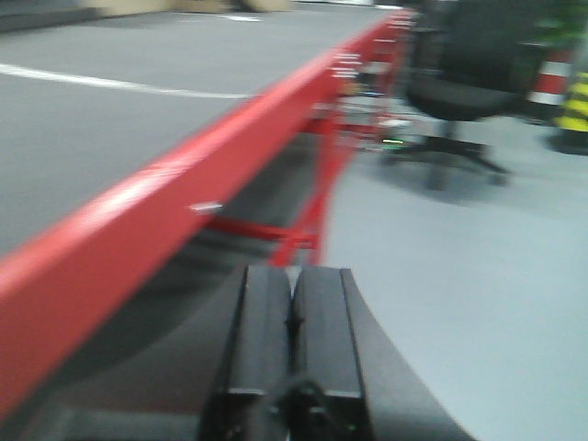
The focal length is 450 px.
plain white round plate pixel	can't see any plain white round plate
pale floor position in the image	(x=459, y=294)
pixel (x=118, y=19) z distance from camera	168 centimetres
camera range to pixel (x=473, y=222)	198 centimetres
